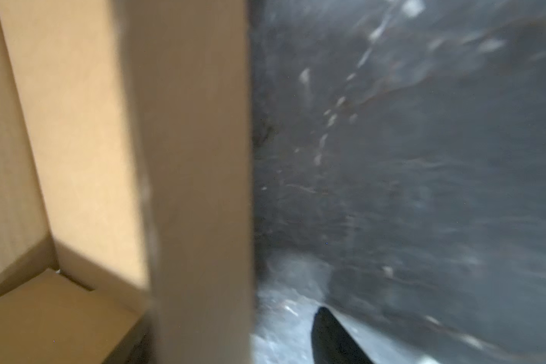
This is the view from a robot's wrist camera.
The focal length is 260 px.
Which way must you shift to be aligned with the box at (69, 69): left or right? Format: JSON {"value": "left"}
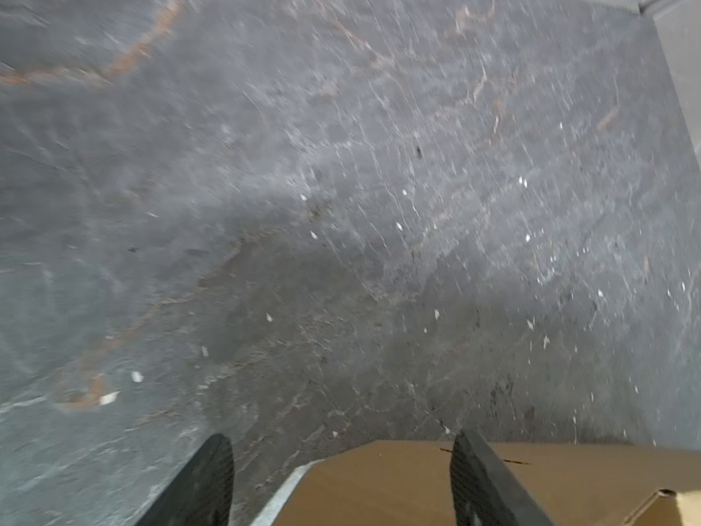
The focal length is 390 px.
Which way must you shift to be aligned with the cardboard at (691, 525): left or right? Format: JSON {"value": "right"}
